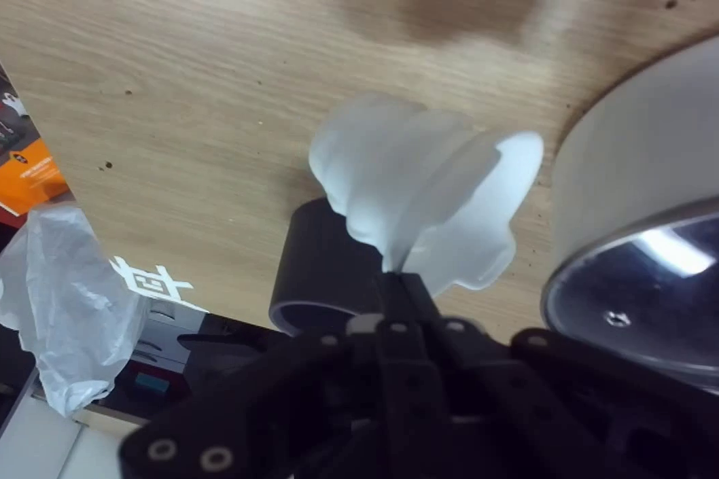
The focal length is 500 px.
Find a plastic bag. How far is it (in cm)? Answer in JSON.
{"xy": [71, 308], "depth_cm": 72.1}
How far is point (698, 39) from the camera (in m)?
0.199
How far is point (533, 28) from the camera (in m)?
0.211
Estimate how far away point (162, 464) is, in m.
0.082
